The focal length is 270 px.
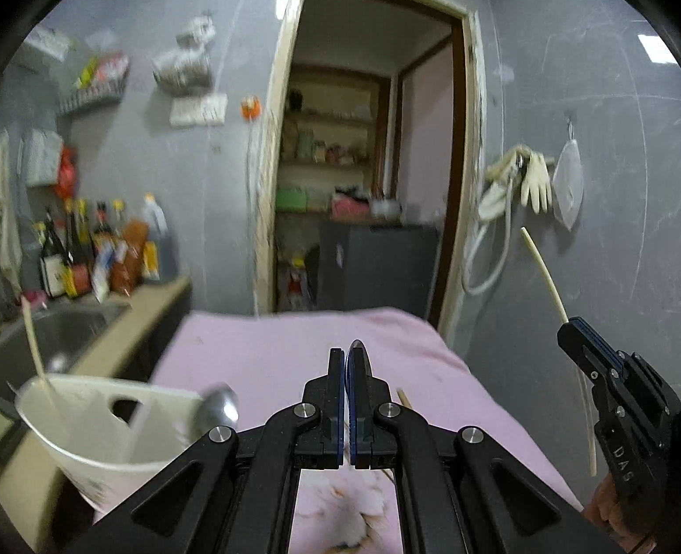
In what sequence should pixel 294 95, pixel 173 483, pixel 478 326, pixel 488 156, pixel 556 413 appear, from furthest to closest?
pixel 294 95 → pixel 478 326 → pixel 488 156 → pixel 556 413 → pixel 173 483

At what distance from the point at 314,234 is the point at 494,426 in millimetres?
1975

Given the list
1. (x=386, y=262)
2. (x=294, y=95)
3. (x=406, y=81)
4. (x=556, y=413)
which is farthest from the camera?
(x=294, y=95)

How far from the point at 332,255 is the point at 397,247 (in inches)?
13.62

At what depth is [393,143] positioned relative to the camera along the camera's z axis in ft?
6.100

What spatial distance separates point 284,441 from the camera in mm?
62

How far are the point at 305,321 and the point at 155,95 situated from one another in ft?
2.687

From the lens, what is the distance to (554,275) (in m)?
0.644

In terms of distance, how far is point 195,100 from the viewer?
0.579 meters

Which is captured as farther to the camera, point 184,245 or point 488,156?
point 488,156

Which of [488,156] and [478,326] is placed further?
[478,326]

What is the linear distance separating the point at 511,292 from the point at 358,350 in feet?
3.073

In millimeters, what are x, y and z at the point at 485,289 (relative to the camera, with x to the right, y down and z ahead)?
(529, 42, 882)

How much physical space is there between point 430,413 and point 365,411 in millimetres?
283

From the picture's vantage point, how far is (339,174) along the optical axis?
204.6 cm

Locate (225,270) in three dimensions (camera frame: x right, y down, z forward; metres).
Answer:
(-0.347, -0.023, 0.761)

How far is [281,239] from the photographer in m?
2.086

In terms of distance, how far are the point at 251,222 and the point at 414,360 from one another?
1.916ft

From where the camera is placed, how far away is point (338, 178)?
205.2cm

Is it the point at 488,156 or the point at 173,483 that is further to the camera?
the point at 488,156

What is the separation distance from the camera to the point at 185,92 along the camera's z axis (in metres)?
0.548

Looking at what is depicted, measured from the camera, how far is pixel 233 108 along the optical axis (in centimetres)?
62.6

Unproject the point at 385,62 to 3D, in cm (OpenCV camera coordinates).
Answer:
(35.9, -176.7, 167.7)
